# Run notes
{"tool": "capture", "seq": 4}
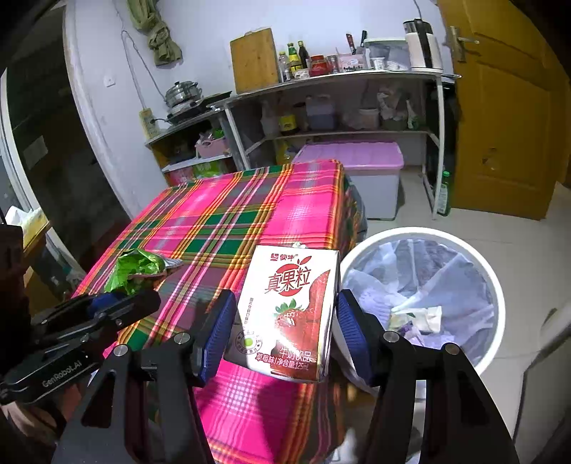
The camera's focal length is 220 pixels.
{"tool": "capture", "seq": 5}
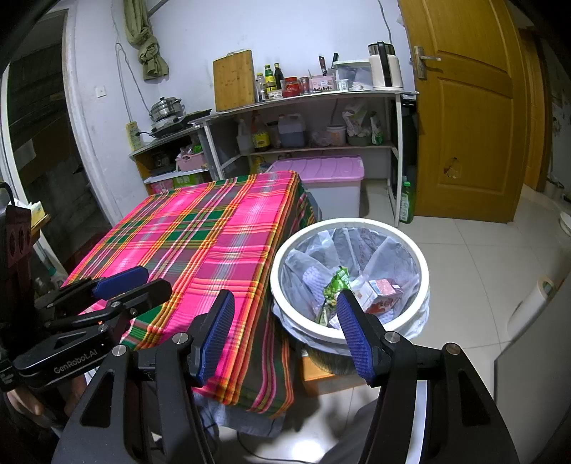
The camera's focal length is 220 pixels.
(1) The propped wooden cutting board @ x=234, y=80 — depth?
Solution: The propped wooden cutting board @ x=234, y=80 sits about 46.7 inches away.
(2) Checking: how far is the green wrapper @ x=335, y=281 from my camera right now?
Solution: Roughly 13.9 inches.
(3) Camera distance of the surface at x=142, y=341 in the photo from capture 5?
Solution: Estimated at 8.8 inches.
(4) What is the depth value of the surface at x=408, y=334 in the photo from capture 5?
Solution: 9.9 inches from the camera.
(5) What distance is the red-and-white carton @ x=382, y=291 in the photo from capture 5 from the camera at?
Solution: Close to 12.4 inches.
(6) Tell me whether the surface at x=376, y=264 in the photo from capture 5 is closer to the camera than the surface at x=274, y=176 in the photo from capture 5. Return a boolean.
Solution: True
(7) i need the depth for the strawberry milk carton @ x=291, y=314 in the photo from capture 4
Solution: Roughly 4.2 inches from the viewpoint.
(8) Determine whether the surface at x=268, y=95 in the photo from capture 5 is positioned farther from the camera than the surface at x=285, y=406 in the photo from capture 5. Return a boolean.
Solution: True
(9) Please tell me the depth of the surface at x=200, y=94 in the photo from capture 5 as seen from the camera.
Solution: Its depth is about 52.8 inches.
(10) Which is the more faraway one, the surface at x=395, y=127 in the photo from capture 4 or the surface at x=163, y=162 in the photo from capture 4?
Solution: The surface at x=163, y=162 in the photo from capture 4, I'd say.
